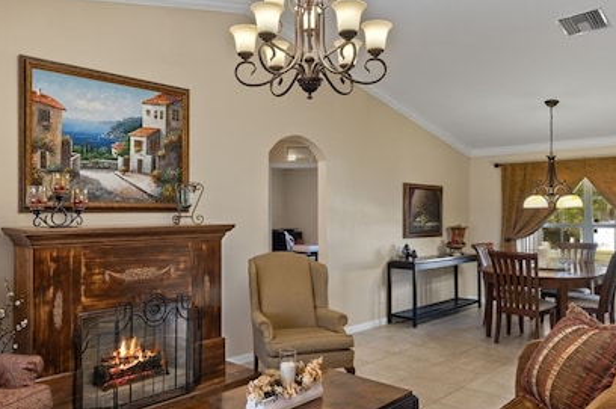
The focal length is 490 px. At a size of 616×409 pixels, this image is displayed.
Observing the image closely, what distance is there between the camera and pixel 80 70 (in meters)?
3.41

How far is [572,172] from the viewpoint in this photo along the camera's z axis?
22.8 feet

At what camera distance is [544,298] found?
19.2 ft

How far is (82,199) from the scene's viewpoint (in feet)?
10.9

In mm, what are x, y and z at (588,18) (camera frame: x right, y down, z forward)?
(2184, -1452, 4005)

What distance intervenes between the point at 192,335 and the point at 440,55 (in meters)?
3.49

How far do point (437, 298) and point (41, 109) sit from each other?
5.73 meters

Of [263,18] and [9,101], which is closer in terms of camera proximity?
[263,18]

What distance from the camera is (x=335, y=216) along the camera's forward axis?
543 cm

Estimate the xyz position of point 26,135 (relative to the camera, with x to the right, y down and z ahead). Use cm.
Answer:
(-185, -45, 314)

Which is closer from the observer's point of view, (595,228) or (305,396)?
(305,396)

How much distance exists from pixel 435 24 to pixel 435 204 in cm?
321

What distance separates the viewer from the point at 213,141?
424 cm

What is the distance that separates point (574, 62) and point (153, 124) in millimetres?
3842

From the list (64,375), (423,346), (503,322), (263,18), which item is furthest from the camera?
(503,322)

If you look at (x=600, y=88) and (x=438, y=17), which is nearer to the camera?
(x=438, y=17)

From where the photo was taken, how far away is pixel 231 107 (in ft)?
14.4

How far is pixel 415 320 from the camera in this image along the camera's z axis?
5.98m

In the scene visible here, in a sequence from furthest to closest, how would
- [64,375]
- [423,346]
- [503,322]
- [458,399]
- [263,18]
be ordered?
[503,322] > [423,346] > [458,399] > [64,375] > [263,18]

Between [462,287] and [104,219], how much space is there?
583 centimetres

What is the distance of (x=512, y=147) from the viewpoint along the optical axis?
745cm

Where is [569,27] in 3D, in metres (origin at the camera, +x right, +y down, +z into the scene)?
(2.13, -1.44, 4.16)

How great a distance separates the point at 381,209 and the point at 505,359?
7.18 ft
